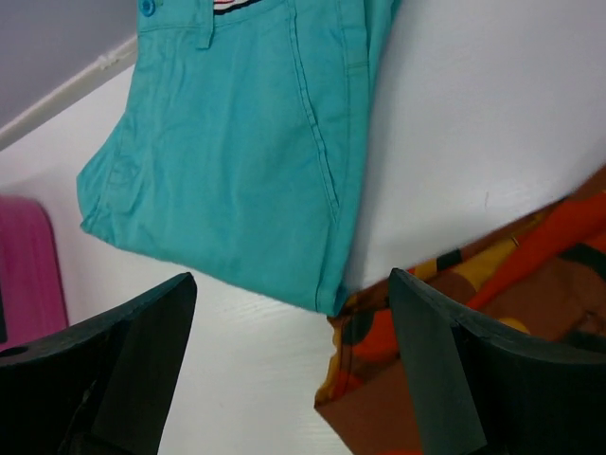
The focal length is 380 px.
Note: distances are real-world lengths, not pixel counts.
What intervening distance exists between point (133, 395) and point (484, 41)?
0.28 meters

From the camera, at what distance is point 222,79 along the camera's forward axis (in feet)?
0.99

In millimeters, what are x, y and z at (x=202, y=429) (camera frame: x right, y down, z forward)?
(-94, 182, 338)

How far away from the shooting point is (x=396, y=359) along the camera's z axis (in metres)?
0.24

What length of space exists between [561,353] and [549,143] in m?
0.21

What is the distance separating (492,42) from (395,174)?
0.11 meters

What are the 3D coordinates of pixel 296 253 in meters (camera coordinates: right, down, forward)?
(-0.006, 0.017, 0.267)

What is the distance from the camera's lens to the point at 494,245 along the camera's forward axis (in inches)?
9.17

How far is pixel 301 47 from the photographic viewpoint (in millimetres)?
265

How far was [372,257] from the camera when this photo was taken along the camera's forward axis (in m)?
0.28

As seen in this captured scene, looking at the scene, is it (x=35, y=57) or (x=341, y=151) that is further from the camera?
(x=35, y=57)

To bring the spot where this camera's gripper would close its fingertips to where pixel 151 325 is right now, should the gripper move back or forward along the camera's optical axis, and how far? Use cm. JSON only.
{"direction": "back", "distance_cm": 4.3}

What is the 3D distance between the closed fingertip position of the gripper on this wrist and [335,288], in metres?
0.11

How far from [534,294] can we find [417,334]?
140 mm

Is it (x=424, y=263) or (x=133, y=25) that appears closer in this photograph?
(x=424, y=263)

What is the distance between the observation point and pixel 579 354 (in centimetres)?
6.8

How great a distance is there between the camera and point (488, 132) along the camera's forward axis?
0.25 metres

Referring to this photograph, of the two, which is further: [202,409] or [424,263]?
[202,409]

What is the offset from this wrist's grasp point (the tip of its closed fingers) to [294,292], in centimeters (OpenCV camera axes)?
(-0.2, 2.5, 12.0)

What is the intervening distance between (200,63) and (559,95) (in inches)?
10.46

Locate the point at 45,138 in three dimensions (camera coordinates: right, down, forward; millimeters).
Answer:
(-311, -110, 445)

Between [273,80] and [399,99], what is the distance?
3.69 inches

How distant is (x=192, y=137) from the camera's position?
315mm

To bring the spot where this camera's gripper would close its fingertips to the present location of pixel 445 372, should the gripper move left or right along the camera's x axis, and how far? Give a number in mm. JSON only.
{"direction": "right", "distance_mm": 40}

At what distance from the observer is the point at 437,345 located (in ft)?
0.32
